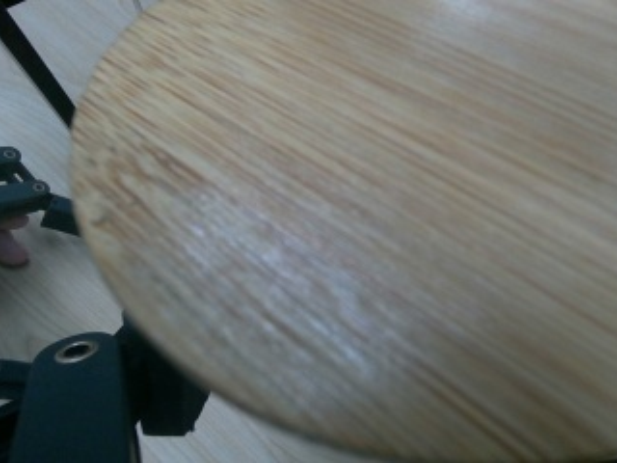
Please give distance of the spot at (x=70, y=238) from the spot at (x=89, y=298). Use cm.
About 4.7cm
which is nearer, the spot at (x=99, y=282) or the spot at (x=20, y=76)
The spot at (x=99, y=282)
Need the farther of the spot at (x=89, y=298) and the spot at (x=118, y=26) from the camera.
The spot at (x=118, y=26)
